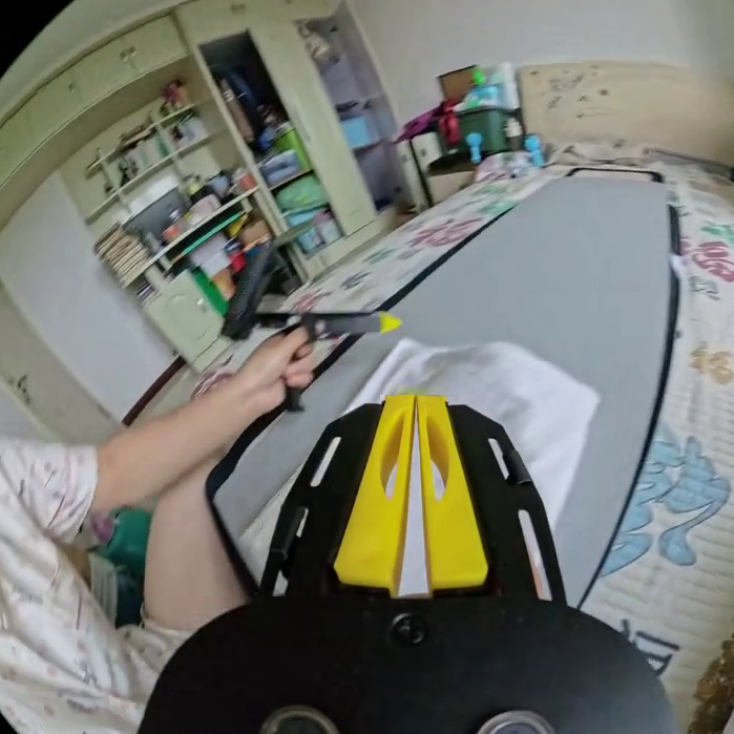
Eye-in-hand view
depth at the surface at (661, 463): 24 cm
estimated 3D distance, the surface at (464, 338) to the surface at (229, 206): 305 cm
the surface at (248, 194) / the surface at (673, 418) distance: 344 cm
